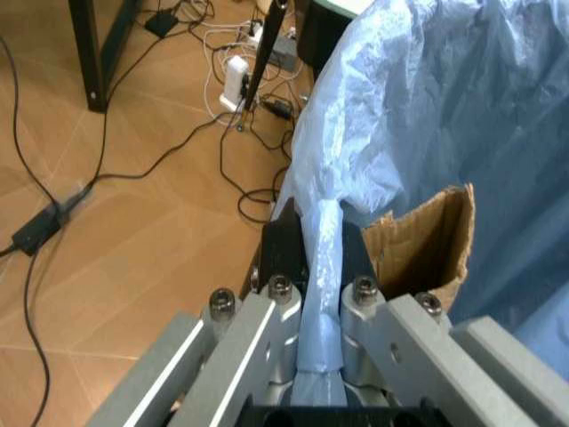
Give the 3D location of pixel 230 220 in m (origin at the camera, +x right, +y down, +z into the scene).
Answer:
(-0.191, 0.013, 1.014)

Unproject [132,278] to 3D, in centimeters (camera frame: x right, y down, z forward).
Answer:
(-43.6, 13.7, 81.9)

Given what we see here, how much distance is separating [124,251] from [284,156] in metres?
0.682

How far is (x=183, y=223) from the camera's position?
94.9cm

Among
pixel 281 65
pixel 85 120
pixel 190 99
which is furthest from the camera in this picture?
pixel 281 65

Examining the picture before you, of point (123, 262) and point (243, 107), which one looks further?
point (243, 107)

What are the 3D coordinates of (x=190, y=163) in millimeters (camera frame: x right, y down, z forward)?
(-353, -146, 1074)

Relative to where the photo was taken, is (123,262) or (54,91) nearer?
(123,262)

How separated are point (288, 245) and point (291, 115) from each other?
132.8 centimetres

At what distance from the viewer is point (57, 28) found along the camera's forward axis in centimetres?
117.5

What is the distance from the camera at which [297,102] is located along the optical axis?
146.1cm

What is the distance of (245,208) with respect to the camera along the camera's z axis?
105.6cm

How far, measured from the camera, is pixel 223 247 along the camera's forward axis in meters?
0.957

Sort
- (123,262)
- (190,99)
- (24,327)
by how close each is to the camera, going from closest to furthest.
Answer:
(24,327) < (123,262) < (190,99)

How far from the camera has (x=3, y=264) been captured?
28.90 inches

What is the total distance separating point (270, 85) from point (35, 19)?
0.998 m

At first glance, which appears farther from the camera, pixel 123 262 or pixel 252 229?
pixel 252 229

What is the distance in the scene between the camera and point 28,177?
0.854m

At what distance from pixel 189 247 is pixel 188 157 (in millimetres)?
295

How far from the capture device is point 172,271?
864mm

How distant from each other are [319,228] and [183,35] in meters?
1.574

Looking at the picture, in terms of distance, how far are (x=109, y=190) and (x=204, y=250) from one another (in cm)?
33.9

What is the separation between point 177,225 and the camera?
0.939 meters
